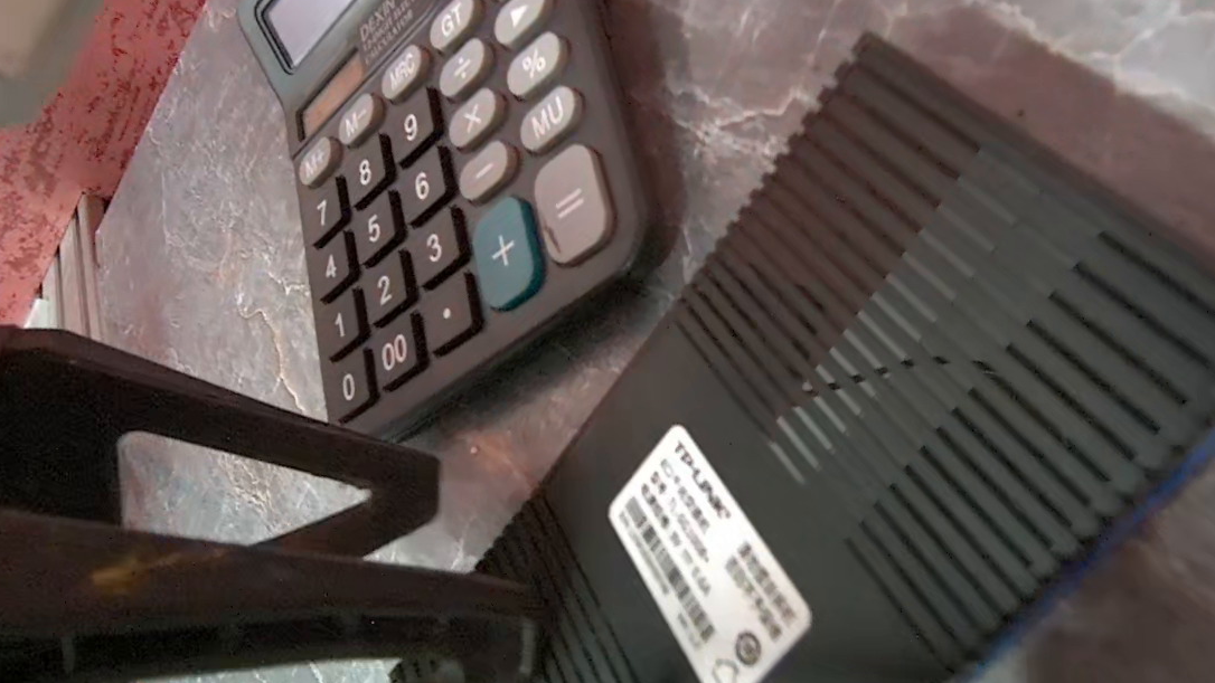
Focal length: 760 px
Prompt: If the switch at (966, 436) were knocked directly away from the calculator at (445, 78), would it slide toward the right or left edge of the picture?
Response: right

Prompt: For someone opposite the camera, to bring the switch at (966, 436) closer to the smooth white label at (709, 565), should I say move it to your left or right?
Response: right

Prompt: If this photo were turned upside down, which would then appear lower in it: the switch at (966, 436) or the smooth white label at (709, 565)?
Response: the switch

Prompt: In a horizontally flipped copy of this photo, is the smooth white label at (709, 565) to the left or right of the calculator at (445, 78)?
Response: left

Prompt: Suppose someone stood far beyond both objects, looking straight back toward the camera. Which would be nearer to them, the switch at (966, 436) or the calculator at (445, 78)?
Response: the calculator

